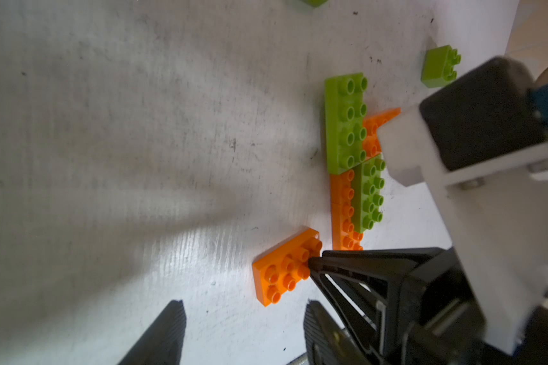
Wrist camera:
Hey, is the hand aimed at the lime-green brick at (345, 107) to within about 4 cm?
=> Nope
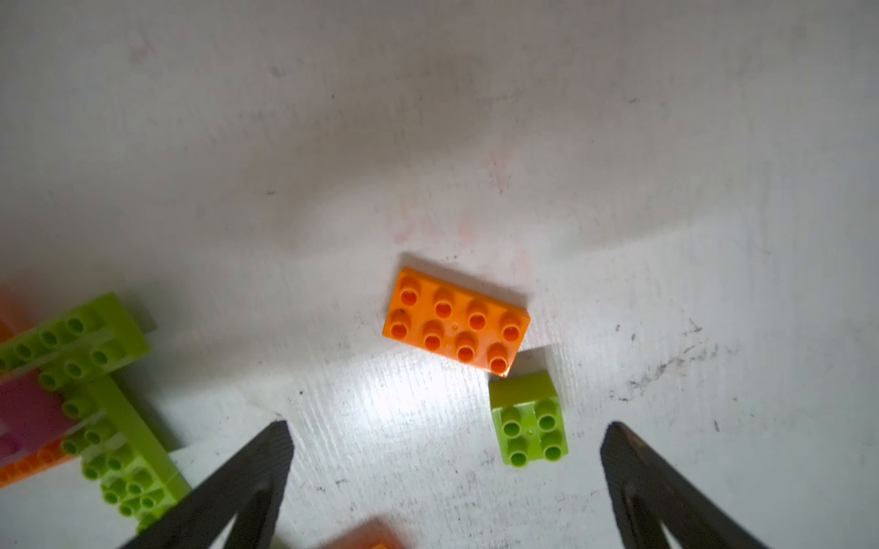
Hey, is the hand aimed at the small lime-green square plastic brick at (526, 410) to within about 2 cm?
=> Nope
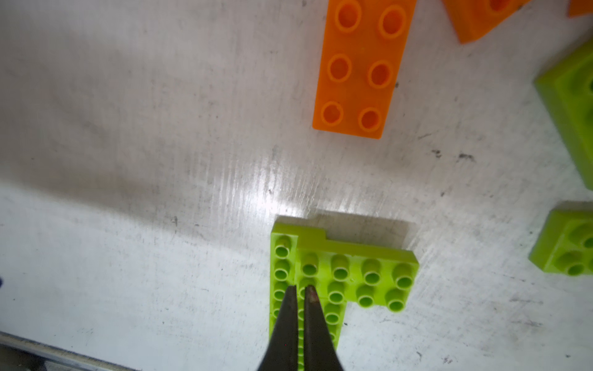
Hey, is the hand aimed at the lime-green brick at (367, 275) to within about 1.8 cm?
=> Nope
